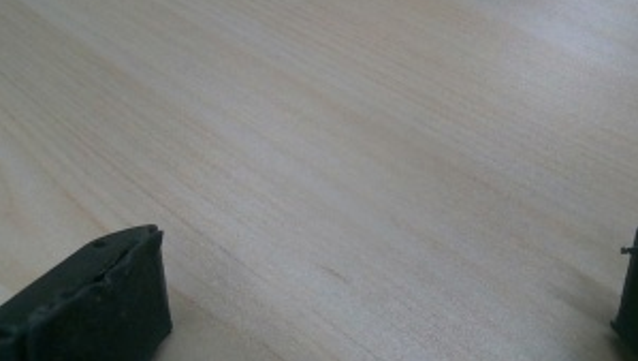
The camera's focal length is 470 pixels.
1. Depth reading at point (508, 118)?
122 millimetres.
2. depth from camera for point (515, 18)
144 millimetres.
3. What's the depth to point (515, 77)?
130 millimetres.
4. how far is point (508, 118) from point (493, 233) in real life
35 millimetres.
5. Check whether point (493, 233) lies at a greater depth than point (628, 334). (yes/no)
Yes.
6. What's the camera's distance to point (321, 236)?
107 millimetres.
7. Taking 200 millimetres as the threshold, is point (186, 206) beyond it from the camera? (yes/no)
No.
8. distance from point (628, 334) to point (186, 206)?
98 millimetres.
